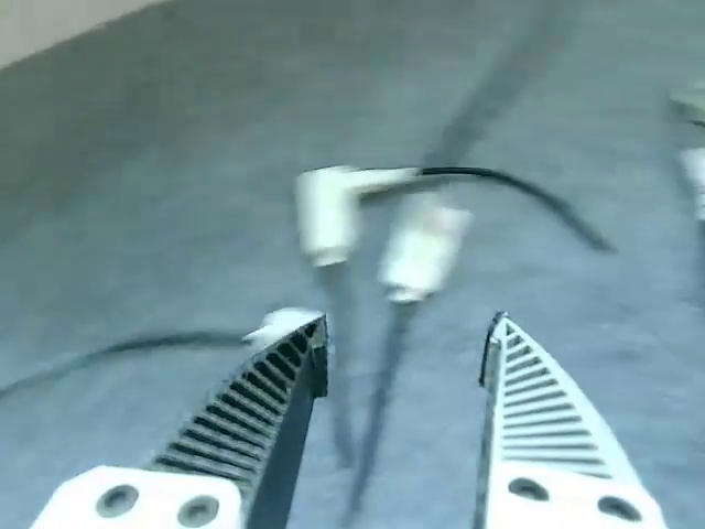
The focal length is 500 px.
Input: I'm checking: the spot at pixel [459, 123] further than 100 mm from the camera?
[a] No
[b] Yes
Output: [b]
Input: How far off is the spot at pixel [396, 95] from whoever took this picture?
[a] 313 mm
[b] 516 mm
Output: [a]
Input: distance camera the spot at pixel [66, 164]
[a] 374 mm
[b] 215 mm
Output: [a]
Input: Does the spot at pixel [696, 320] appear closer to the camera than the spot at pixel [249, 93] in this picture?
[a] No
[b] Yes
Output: [b]
